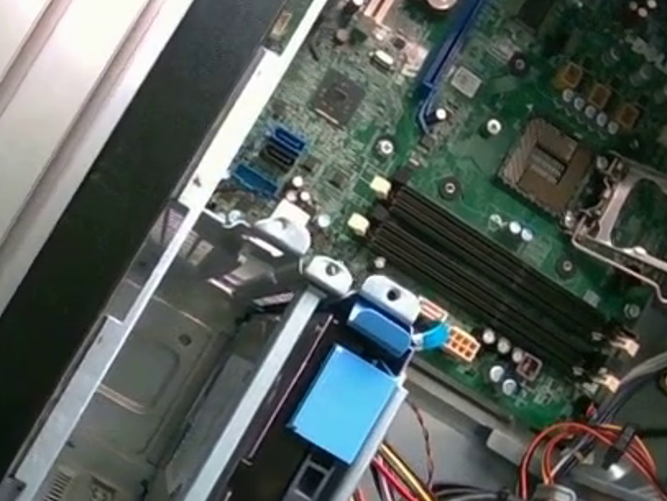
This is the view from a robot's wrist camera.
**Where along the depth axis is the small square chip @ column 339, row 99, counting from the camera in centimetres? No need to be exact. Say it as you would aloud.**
thirty-two centimetres

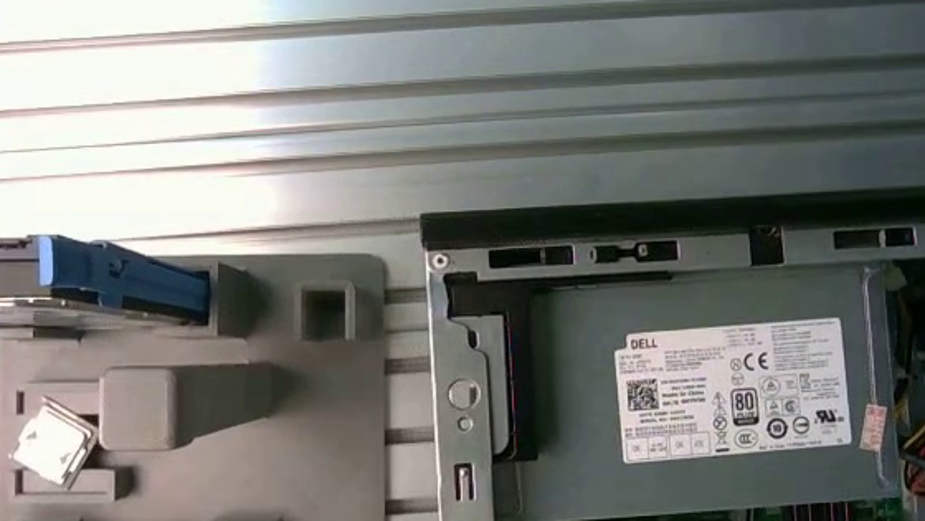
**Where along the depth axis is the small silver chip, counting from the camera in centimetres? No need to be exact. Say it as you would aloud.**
thirty-five centimetres

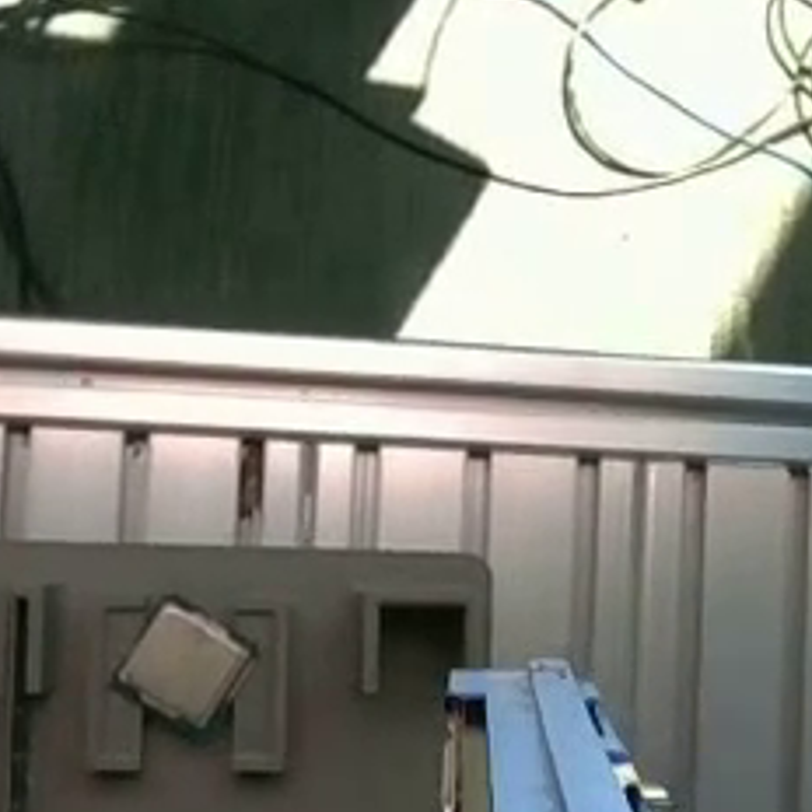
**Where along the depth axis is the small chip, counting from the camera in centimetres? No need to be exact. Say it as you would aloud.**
forty-six centimetres

